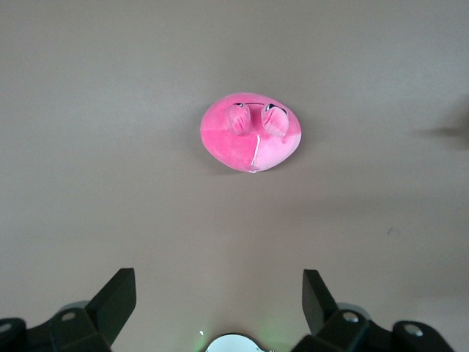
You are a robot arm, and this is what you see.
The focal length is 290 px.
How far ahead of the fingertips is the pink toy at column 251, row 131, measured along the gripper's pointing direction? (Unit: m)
0.343 m
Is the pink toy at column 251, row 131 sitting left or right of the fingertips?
right
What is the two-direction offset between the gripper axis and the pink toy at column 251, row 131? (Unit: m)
0.036 m right, 0.115 m up
